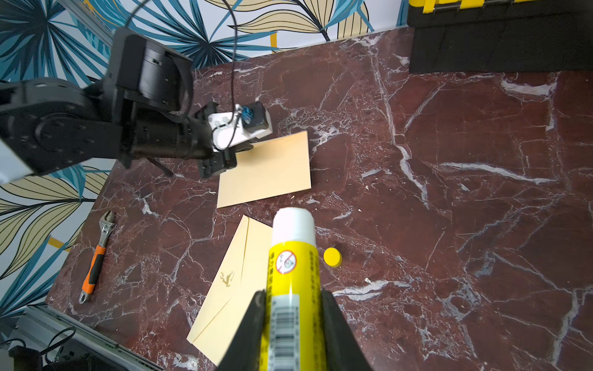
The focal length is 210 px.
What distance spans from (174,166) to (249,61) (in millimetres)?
353

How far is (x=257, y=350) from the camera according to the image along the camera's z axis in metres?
0.063

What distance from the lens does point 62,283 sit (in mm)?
526

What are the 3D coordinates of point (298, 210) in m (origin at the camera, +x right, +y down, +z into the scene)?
(0.004, 0.014, 0.113)

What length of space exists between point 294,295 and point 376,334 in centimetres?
27.7

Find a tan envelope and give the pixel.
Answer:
(231, 288)

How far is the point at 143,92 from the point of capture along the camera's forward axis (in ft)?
0.740

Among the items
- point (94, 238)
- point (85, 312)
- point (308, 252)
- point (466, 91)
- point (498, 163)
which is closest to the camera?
point (308, 252)

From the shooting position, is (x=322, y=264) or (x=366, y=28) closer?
(x=322, y=264)

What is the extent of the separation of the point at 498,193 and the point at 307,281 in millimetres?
360

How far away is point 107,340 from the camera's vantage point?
41.8 cm

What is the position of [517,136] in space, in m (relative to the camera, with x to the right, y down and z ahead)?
(0.344, -0.066, 0.317)

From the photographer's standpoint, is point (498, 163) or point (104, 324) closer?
point (498, 163)

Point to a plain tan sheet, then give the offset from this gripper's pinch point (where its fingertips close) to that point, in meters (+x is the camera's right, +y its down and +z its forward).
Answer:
[269,169], offset (-0.046, -0.075, 0.336)

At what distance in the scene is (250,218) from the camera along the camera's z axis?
1.365ft

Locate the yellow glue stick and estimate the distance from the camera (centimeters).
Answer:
(293, 253), 9.4 centimeters

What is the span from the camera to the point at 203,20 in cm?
57.6

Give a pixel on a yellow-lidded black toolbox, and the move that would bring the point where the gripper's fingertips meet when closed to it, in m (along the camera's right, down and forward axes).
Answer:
[497,39], offset (0.310, -0.252, 0.218)

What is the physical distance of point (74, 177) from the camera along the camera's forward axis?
0.609 m

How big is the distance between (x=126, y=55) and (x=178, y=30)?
53.8cm

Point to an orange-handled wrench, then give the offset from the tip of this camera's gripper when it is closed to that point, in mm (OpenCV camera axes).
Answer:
[96,259], offset (-468, 122, 403)

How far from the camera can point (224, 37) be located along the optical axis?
0.609 metres
